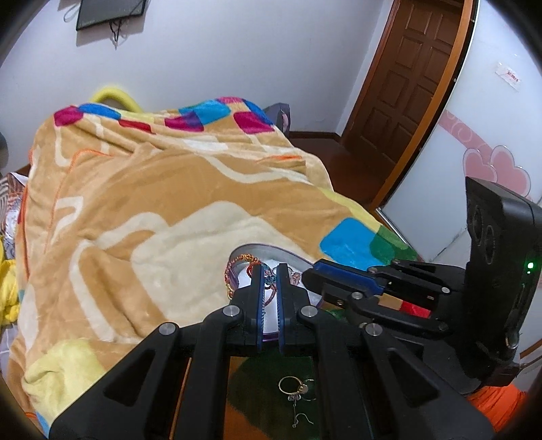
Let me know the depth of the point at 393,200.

113.2 cm, roughly.

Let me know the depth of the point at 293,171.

45.6 cm, roughly.

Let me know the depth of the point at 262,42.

101.4 cm, roughly.

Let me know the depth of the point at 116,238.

19.4 cm, roughly.

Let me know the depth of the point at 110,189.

22.0 cm, roughly.

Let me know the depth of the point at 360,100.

168.2 cm, roughly.

